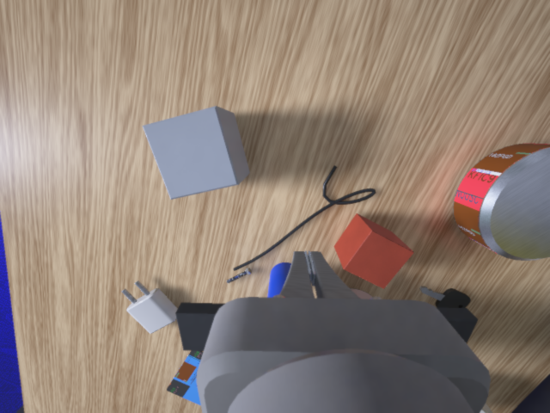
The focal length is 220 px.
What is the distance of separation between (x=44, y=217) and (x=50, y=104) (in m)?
0.106

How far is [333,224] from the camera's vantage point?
199 millimetres

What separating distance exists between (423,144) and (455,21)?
0.266ft

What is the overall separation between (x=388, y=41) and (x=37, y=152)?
0.298 meters

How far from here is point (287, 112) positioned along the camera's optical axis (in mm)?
172

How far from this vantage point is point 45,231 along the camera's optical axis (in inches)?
8.54

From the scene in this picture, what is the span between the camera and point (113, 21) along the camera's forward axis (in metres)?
0.159

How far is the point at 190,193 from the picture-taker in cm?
14.6

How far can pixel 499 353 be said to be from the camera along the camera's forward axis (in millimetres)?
235

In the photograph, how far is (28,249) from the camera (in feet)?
0.736

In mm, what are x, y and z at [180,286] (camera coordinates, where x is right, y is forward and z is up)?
(-99, 229, -83)

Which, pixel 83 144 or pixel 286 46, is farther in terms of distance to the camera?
pixel 83 144

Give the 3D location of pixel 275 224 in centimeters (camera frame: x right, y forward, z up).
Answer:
(0.0, 20.2, -1.7)

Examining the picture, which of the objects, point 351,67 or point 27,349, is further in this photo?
point 27,349

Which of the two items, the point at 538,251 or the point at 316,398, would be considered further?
the point at 538,251

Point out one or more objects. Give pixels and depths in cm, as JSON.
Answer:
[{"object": "card", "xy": [187, 379], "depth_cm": 27.1}, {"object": "can", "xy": [508, 202], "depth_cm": 15.1}, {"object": "plug", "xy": [151, 308], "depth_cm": 22.1}, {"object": "block", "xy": [371, 251], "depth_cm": 16.5}, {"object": "key", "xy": [448, 298], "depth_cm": 21.3}, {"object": "bolt", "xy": [240, 275], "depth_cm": 21.6}]

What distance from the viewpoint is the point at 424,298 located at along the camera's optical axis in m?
0.219

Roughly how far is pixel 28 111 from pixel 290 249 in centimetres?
25.0
